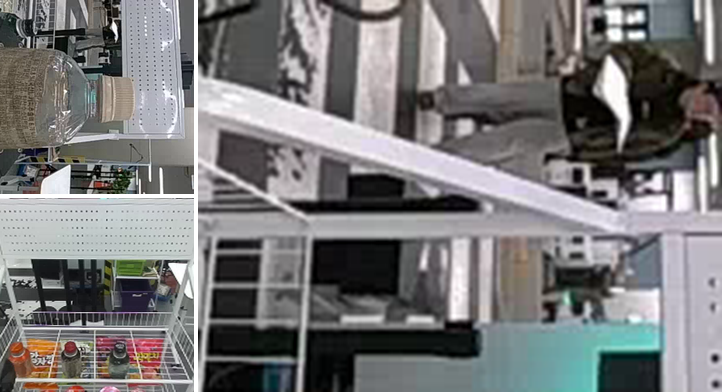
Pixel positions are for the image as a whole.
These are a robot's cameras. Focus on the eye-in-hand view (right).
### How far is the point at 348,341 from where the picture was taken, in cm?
167.8cm.

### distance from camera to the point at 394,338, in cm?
167.2cm.

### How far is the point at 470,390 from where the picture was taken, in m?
2.152m.

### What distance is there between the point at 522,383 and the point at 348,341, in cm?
65.0cm.

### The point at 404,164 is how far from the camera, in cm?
36.6cm.

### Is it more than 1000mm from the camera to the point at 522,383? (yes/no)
Yes.

